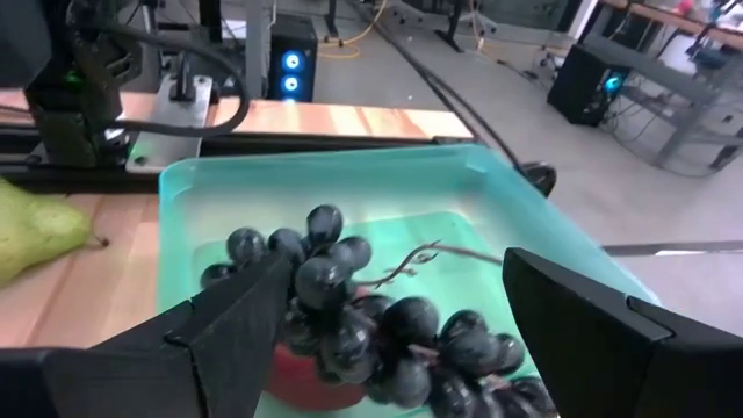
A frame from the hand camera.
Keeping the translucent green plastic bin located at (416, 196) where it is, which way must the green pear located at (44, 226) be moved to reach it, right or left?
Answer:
right
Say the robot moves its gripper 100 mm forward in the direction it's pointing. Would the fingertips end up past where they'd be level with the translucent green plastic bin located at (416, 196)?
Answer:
No
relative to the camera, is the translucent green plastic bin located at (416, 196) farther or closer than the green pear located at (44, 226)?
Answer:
farther
